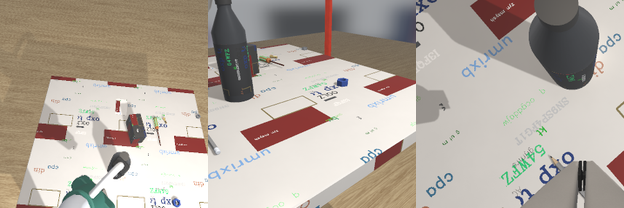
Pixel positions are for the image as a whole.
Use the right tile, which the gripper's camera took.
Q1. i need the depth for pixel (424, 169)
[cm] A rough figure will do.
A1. roughly 41 centimetres

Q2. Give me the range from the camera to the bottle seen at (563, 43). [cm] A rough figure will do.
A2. roughly 19 centimetres

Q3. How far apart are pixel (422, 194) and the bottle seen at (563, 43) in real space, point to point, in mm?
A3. roughly 314 millimetres

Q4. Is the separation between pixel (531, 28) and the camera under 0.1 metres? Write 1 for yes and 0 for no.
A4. 0

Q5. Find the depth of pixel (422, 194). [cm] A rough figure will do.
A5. roughly 41 centimetres

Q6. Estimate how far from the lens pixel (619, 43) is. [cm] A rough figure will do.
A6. roughly 35 centimetres

